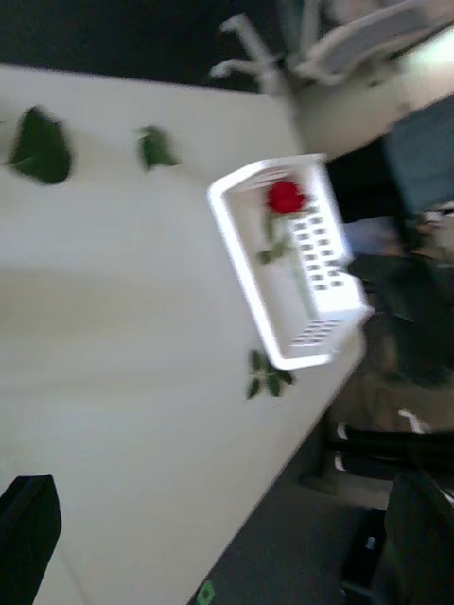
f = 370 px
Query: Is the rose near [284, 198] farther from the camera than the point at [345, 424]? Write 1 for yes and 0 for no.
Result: 0
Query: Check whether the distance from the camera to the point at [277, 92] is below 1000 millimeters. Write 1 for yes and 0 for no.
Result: 0
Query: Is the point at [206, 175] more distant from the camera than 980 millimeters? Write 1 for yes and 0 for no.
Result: 0
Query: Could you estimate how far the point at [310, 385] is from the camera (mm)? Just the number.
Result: 827
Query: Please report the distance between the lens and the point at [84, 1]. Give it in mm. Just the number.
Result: 1552
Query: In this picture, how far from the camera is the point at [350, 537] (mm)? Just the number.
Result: 2252
